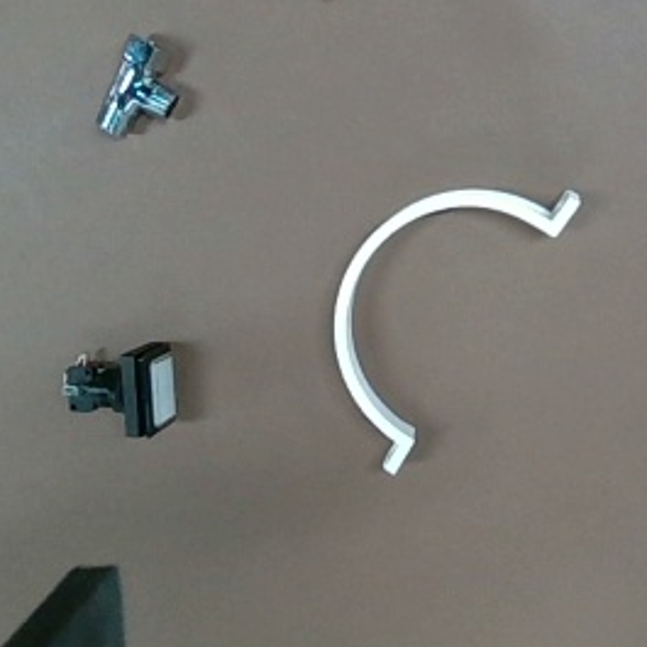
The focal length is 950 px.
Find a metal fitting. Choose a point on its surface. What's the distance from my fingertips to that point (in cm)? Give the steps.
Where the fingertips would meet: at (407, 580), depth ≈ 16.4 cm
Metal fitting: at (135, 91), depth ≈ 54.1 cm
Ahead = object depth − fingertip depth = 54.1 − 16.4 = 37.7 cm
Right of the fingertips ≈ -18.0 cm
Down from the fingertips ≈ -13.8 cm
Total distance = √(ahead² + right² + down²) = √(37.7² + (-18.0)² + (-13.8)²) = 44.0 cm
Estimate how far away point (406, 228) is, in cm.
56.4
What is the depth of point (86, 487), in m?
0.581
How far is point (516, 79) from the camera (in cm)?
55.5
